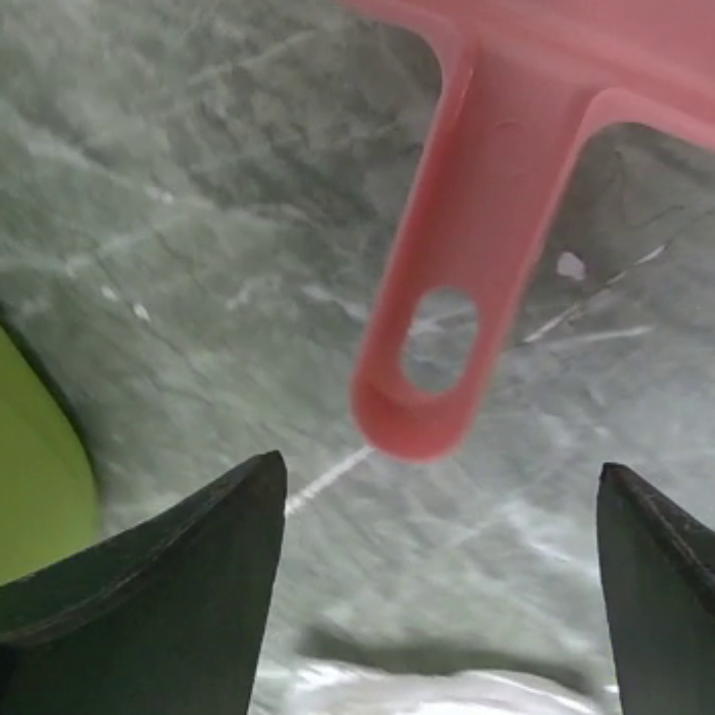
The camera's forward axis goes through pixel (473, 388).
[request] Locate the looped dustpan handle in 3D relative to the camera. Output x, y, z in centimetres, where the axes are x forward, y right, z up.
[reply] [14.9, 0.6, 4.7]
